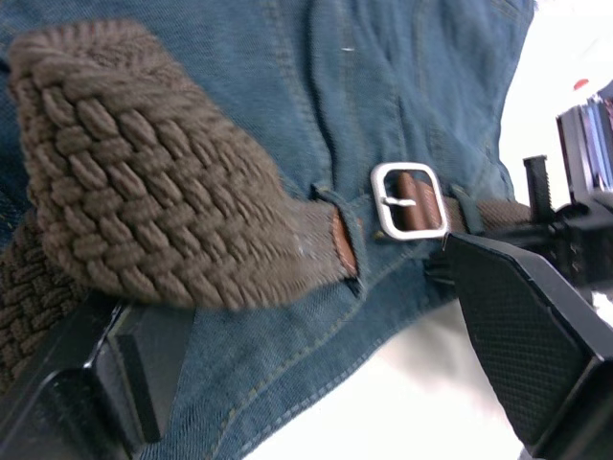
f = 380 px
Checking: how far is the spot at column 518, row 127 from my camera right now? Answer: 41.5 cm
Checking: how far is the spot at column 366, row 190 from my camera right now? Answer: 18.9 cm
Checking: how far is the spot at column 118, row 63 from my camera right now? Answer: 7.8 cm
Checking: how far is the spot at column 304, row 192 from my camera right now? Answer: 16.1 cm
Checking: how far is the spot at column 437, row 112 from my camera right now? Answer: 26.0 cm
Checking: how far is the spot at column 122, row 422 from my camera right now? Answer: 6.2 cm
